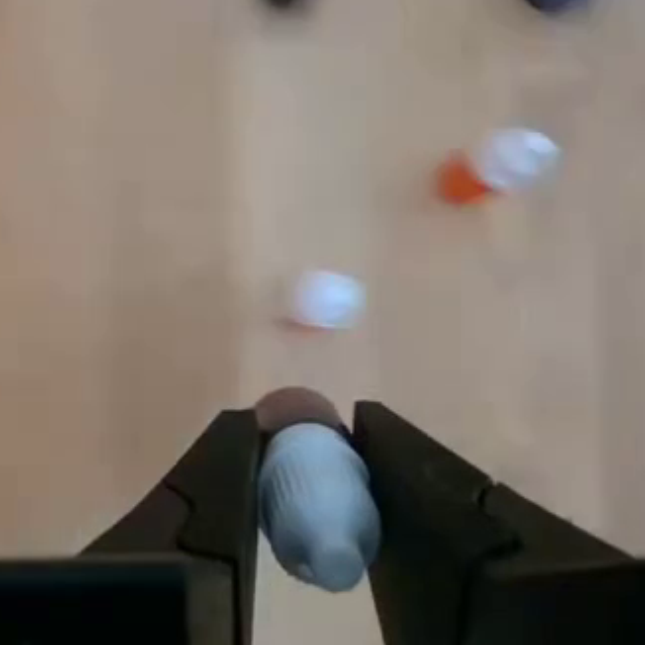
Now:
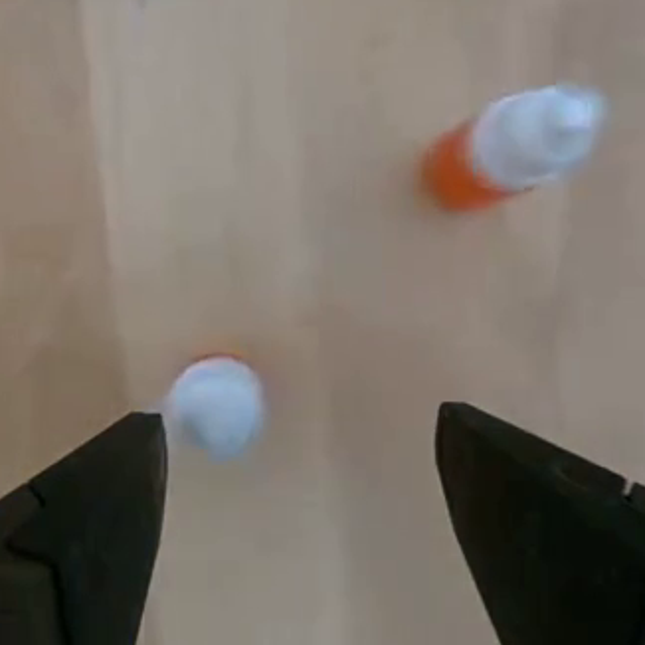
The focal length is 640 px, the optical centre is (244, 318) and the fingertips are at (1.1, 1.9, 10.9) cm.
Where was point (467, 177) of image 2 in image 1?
[472, 177]
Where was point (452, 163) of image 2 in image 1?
[460, 169]
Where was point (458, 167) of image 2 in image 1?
[465, 171]
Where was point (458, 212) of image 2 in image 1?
[459, 205]
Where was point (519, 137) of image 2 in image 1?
[505, 155]
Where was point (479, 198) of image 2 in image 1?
[475, 196]
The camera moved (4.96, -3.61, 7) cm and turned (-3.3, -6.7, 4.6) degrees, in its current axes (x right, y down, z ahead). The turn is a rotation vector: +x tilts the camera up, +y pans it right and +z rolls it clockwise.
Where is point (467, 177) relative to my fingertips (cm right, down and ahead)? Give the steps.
Match in image 1: (472, 177)
Lens distortion: small
With the camera's turn undone = (472, 177) rotated by (3.3, 6.7, -4.6) degrees = (550, 107)
Disparity in x = 550 - 467 = 83 px
Pixels from centre = 550 - 244 = 306 px
Depth = (focal length * move right - pixels from centre * move ahead) / disparity = (640 * 4.96 - 306 * 7) / 83 = (3174.4 - 2142) / 83 = 1032.4 / 83 = 12.4 cm
Right of the camera = (x - centre x) * depth / focal length = (467 - 244) * 12.4 / 640 = 4.3 cm
Down from the camera = (y - centre y) * depth / focal length = (177 - 318) * 12.4 / 640 = -2.7 cm
From the fingertips = (right, down, depth) - fingertips = (4.3, -2.7, 12.4) - (1.1, 1.9, 10.9) = (3.2, -4.6, 1.5) cm
Would closing now pinch that exact spot? no
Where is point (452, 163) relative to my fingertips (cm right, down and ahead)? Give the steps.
Match in image 1: (460, 169)
Lens distortion: small
With the camera's turn undone = (460, 169) rotated by (3.3, 6.7, -4.6) degrees = (536, 100)
Disparity in x = 536 - 452 = 84 px
Pixels from centre = 536 - 244 = 292 px
Depth = (focal length * move right - pixels from centre * move ahead) / disparity = (640 * 4.96 - 292 * 7) / 84 = (3174.4 - 2044) / 84 = 1130.4 / 84 = 13.5 cm
Right of the camera = (x - centre x) * depth / focal length = (452 - 244) * 13.5 / 640 = 4.4 cm
Down from the camera = (y - centre y) * depth / focal length = (163 - 318) * 13.5 / 640 = -3.3 cm
From the fingertips = (right, down, depth) - fingertips = (4.4, -3.3, 13.5) - (1.1, 1.9, 10.9) = (3.3, -5.2, 2.6) cm
Would closing now pinch that exact spot? no
